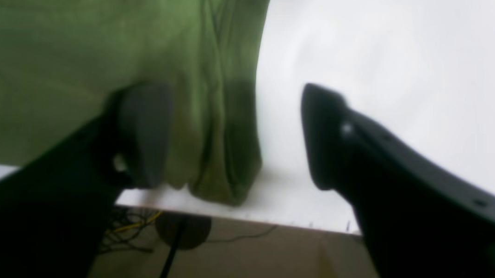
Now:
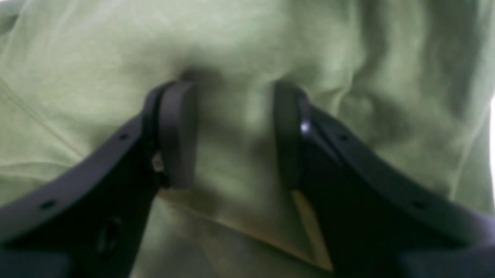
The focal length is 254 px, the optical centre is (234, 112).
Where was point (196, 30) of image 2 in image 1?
out of view
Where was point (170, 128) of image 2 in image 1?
moved
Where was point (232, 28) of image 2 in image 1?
out of view
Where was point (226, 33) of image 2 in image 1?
out of view
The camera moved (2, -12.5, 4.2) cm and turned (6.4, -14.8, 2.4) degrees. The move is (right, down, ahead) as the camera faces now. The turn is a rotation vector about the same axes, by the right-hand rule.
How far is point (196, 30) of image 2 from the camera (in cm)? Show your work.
Match in image 1: out of view, so can't triangulate
Estimated depth ~ 10.8 cm
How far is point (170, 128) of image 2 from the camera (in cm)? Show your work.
Match in image 1: it moved, so can't triangulate
Estimated depth ~ 8.5 cm
